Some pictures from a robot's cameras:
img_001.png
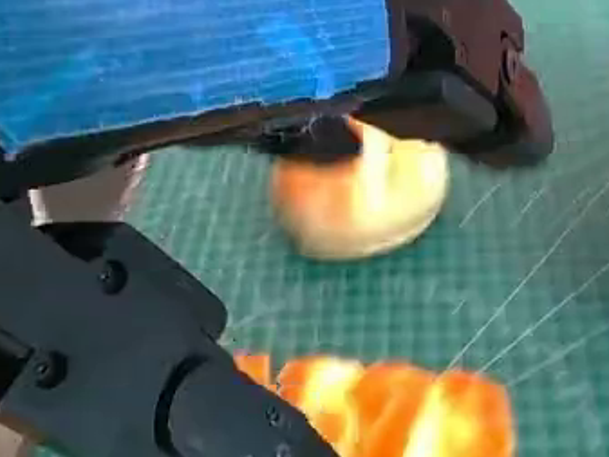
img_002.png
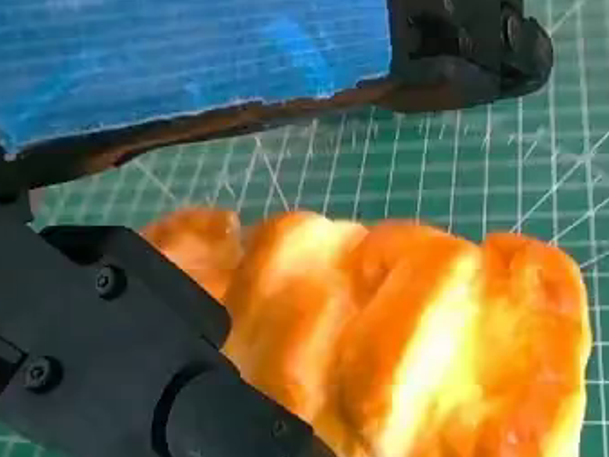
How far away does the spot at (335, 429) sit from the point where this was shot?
That's 13.2 centimeters.
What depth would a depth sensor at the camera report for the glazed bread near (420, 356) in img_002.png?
That's 12.8 centimeters.
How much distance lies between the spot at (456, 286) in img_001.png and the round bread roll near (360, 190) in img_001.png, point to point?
About 5.9 centimeters.
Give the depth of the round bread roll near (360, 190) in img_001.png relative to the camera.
That's 29.7 centimeters.
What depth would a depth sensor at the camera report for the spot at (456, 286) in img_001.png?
I'd say 30.1 centimeters.
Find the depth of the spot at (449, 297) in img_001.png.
29.8 centimeters, roughly.
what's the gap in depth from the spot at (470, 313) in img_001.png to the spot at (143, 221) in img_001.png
The gap is 8.0 centimeters.
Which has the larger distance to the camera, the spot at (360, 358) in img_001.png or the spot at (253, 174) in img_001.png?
The spot at (253, 174) in img_001.png is further.
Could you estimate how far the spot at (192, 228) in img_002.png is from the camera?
Roughly 16.6 centimeters.
